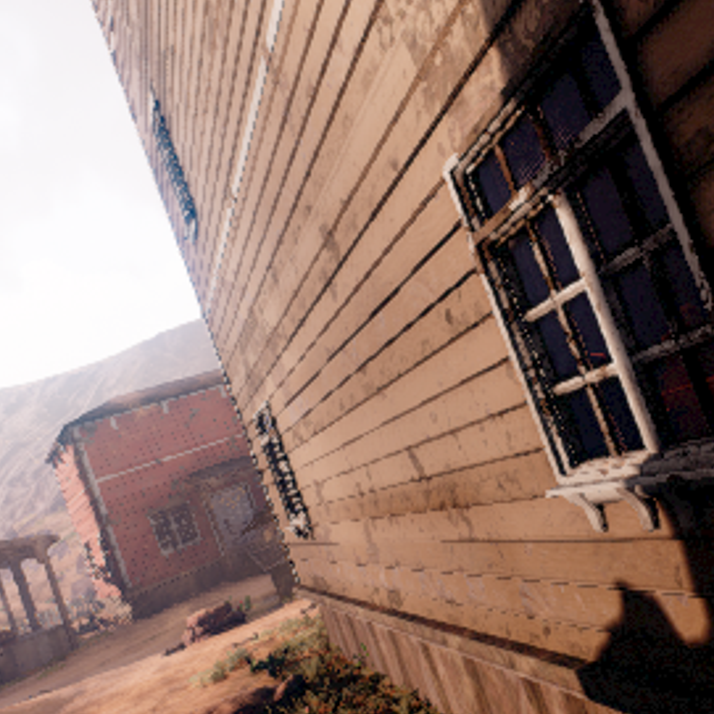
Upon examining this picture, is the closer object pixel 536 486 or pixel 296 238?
pixel 536 486

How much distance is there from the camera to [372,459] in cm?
643

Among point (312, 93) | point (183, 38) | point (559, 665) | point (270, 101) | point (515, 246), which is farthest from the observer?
point (183, 38)

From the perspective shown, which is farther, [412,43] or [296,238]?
[296,238]

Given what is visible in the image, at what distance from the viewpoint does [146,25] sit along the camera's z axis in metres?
9.83

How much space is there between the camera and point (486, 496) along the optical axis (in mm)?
4460

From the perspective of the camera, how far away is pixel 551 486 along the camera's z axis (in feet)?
12.0

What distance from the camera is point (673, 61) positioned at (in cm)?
216

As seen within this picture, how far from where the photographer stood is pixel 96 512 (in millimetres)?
32625

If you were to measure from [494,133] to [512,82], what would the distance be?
0.35 metres

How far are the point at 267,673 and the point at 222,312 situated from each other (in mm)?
4913

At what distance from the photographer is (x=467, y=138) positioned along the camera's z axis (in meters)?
3.37

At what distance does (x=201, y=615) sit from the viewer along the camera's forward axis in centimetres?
1920

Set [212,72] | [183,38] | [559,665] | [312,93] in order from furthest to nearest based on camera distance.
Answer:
[183,38], [212,72], [312,93], [559,665]

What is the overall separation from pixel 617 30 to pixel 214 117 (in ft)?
19.9

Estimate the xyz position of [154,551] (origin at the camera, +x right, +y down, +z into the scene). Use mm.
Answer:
(-6651, 6800, 31740)

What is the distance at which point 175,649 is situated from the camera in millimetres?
19394

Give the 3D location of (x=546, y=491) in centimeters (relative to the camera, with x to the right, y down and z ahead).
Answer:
(82, 57, 350)

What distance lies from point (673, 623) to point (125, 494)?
30445 mm

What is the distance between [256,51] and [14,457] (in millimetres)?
81672

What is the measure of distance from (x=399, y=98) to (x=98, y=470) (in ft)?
97.2

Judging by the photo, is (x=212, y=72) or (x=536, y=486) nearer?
(x=536, y=486)

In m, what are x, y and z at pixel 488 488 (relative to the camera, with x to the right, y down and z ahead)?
(0.71, 0.70, 4.40)
